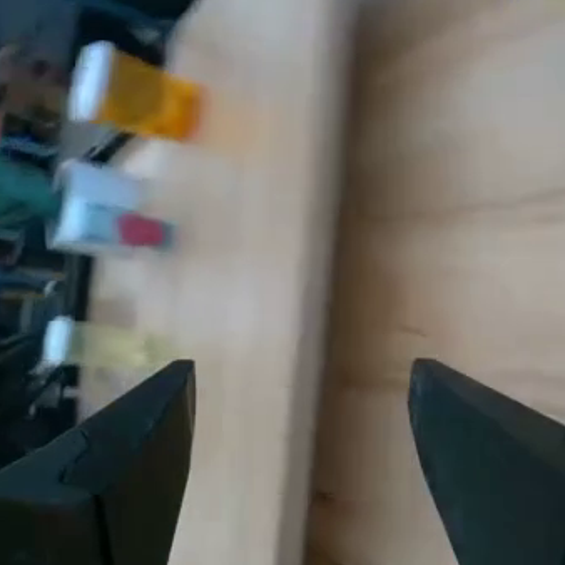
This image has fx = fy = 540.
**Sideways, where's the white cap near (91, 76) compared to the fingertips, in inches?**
Left 4.4 inches

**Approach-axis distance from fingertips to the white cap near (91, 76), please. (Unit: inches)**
10.3 inches

